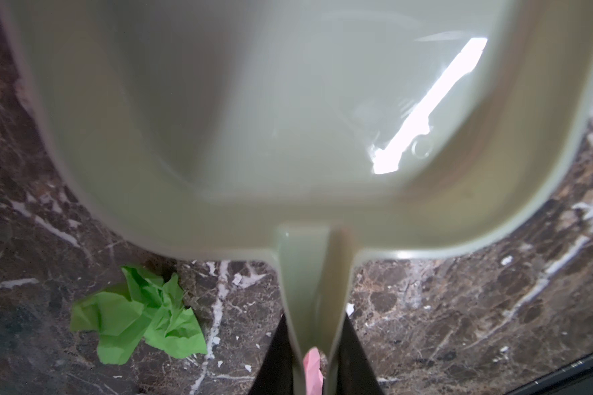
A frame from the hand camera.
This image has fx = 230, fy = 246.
How far laterally do the gripper fingers have to travel to be aligned with the green scrap at (139,308)?
(A) left by 0.095 m
(B) right by 0.095 m
A
Going 0.01 m along the direction the fingers point: short of the green scrap at (139,308) still?
(A) No
(B) Yes
B
